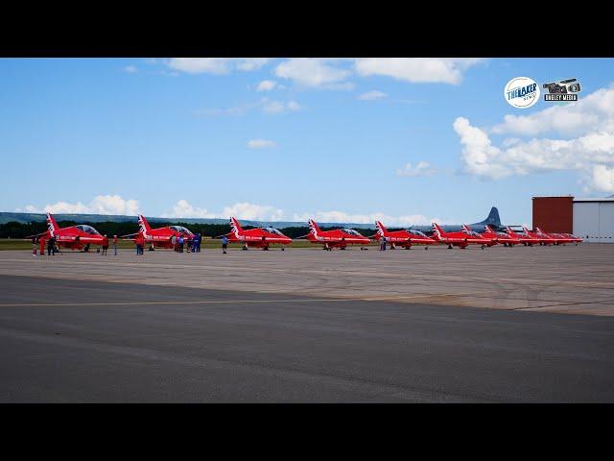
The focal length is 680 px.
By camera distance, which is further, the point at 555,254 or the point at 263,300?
the point at 555,254

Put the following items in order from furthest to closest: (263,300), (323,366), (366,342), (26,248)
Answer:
(26,248) > (263,300) > (366,342) > (323,366)

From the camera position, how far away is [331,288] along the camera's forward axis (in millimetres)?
21078

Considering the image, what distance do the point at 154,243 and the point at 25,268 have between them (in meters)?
28.3

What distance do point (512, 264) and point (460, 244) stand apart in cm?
3881

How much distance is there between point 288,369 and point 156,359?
1.87 m

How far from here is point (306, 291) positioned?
20016 mm

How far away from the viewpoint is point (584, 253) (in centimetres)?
6062

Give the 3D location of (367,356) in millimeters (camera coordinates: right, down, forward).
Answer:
(837, 1734, 9391)

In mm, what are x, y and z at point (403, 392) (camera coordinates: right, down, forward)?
(1022, 1713, 7242)

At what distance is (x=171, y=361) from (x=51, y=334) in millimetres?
3404

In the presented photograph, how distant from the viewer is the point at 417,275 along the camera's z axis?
2750 cm

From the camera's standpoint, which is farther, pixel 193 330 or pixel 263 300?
pixel 263 300

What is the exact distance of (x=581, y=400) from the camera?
6.81 m

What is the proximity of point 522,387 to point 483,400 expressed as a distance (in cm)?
80

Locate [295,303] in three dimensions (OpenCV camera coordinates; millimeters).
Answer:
(-290, 1774, 16516)

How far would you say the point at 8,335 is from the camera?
36.6 feet

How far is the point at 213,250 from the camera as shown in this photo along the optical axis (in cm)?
6262

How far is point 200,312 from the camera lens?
14.6 meters

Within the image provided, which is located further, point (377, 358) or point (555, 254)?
point (555, 254)

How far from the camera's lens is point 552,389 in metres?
7.34

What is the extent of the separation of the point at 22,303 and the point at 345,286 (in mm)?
9835

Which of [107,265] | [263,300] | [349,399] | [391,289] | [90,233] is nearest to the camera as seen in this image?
[349,399]
